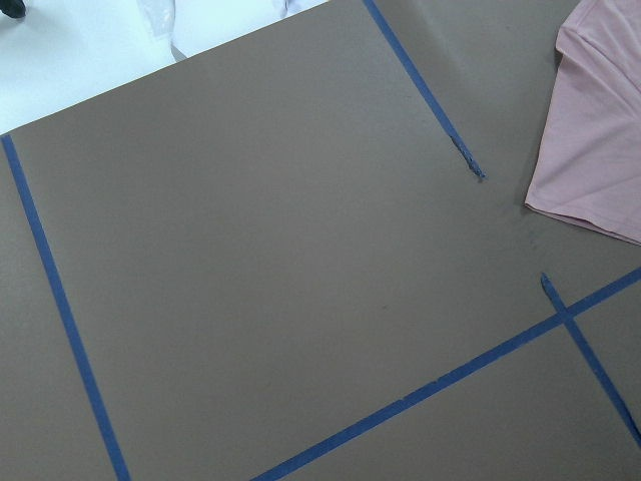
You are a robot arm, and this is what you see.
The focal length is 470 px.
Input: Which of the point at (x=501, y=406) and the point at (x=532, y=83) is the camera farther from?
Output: the point at (x=532, y=83)
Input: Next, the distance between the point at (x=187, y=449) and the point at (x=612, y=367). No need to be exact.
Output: approximately 15 in
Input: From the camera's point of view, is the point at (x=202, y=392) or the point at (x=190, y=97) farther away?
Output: the point at (x=190, y=97)
